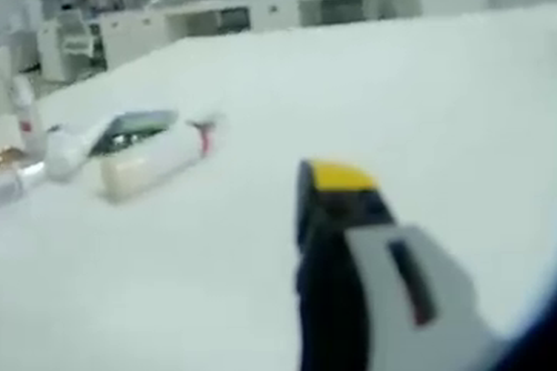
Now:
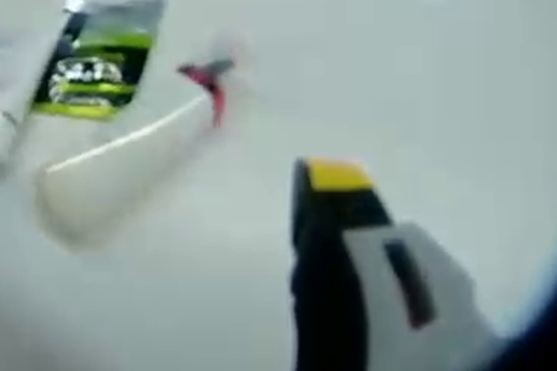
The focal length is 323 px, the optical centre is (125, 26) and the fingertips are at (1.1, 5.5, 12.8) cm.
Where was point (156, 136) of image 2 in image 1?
[168, 146]
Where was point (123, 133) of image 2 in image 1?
[155, 142]
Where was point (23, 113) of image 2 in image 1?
[85, 153]
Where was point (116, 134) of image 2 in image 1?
[151, 143]
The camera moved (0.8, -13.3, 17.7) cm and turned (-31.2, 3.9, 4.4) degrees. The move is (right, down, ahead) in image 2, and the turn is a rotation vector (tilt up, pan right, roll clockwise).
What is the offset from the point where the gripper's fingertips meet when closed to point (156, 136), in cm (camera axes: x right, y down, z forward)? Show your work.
Same point in image 1: (168, 146)
Lens distortion: small
With the camera's turn undone = (168, 146) rotated by (31.2, -3.9, -4.4) degrees = (146, -38)
Parallax in y = -38 − 136 = -174 px
Pixels from centre = -38 − 26 = -64 px
Depth = (focal length × move down − pixels from centre × move ahead) ÷ parallax = (323 × (-13.3) − (-64) × 17.7) ÷ (-174) = (-4295.9 − (-1132.8)) ÷ (-174) = -3163.1 ÷ (-174) = 18.2 cm
Right of the camera ≈ 1.8 cm
Down from the camera ≈ 6.5 cm
Offset = (right, down, depth) − fingertips = (1.8, 6.5, 18.2) − (1.1, 5.5, 12.8) = (0.7, 1.0, 5.4) cm
Is that point where the fingertips would close? no
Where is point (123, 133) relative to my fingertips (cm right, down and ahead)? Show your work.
Same point in image 1: (155, 142)
Lens distortion: small
With the camera's turn undone = (155, 142) rotated by (31.2, -3.9, -4.4) degrees = (133, -41)
Parallax in y = -41 − 133 = -174 px
Pixels from centre = -41 − 26 = -67 px
Depth = (focal length × move down − pixels from centre × move ahead) ÷ parallax = (323 × (-13.3) − (-67) × 17.7) ÷ (-174) = (-4295.9 − (-1185.9)) ÷ (-174) = -3110 ÷ (-174) = 17.9 cm
Right of the camera ≈ -0.1 cm
Down from the camera ≈ 6.2 cm
Offset = (right, down, depth) − fingertips = (-0.1, 6.2, 17.9) − (1.1, 5.5, 12.8) = (-1.2, 0.7, 5.1) cm
Is that point where the fingertips would close? no
